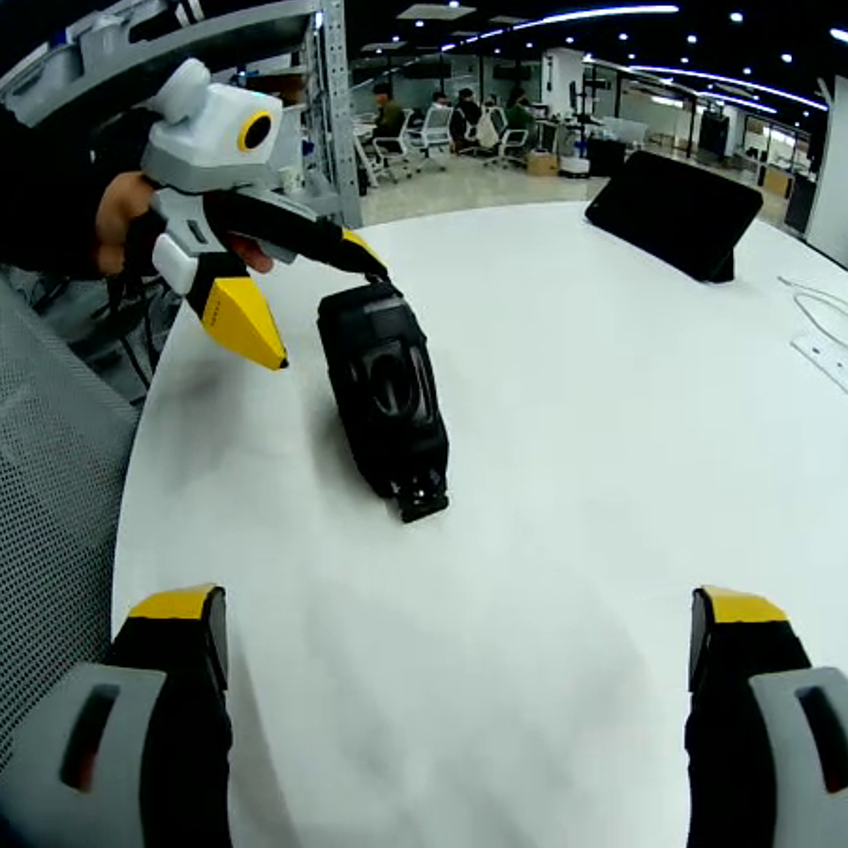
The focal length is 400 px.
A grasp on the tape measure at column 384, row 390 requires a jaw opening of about 5 cm.
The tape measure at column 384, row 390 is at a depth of 16 cm.
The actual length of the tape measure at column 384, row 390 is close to 11 cm.
